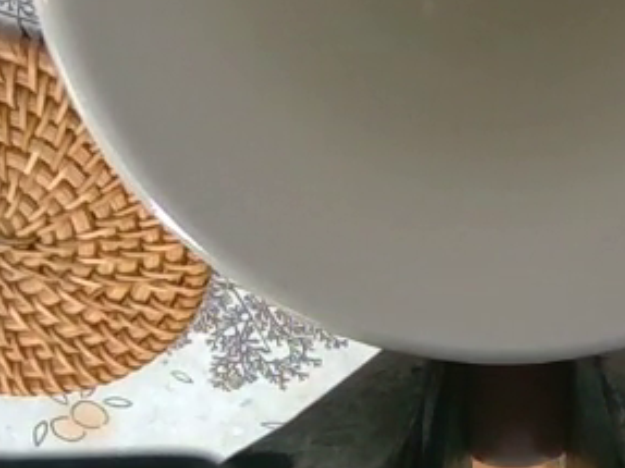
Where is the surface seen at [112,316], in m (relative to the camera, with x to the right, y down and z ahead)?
(-0.047, 0.020, 0.247)

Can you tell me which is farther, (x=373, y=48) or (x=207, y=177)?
(x=373, y=48)

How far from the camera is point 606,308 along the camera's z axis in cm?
9.8

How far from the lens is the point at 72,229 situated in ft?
0.769

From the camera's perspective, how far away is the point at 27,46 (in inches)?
8.42

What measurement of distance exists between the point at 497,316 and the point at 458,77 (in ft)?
0.135

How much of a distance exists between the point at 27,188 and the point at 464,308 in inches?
6.03

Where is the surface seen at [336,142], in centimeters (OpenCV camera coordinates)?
(0.3, -1.1, 10.9)

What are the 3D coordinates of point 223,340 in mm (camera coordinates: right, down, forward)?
(-21, 27, 253)

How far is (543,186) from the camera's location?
0.359 ft

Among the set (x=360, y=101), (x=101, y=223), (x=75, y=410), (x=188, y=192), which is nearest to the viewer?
(x=188, y=192)

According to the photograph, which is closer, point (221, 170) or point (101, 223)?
point (221, 170)

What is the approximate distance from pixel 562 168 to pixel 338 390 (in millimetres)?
38

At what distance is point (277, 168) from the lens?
0.333ft

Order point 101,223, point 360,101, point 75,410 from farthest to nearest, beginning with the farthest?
point 75,410 > point 101,223 > point 360,101

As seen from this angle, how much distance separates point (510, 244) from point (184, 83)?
0.039 meters

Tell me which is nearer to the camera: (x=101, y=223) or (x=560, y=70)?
(x=560, y=70)

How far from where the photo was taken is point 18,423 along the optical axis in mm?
274

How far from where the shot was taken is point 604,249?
0.102m

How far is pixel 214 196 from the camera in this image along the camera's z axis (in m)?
0.094

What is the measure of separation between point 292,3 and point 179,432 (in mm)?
177

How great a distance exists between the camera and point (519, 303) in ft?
0.328
